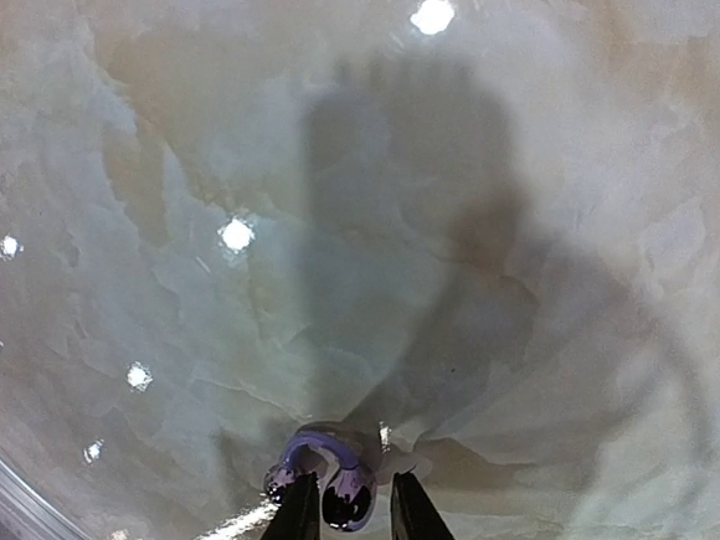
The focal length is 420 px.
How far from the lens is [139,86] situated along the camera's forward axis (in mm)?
72

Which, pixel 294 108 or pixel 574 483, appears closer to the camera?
pixel 294 108

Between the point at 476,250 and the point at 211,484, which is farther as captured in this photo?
the point at 211,484

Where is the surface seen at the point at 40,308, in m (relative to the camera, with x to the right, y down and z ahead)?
(-0.094, 0.011, 0.100)

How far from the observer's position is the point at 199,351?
0.10 m

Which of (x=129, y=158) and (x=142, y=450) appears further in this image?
(x=142, y=450)

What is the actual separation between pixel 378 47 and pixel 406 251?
1.46 inches

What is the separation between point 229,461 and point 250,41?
10.7 centimetres

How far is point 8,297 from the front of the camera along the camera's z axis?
0.10 meters

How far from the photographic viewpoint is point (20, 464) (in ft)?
0.48

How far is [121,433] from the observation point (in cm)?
11.5

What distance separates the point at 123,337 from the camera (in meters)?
0.10

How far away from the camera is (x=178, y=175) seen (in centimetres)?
7.9

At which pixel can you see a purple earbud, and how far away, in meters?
(348, 498), 0.091 meters

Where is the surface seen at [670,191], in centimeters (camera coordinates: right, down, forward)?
(6.0, -1.5, 6.6)

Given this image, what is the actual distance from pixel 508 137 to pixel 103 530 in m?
0.23

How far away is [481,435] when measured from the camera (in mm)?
94

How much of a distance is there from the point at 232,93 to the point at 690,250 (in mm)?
96
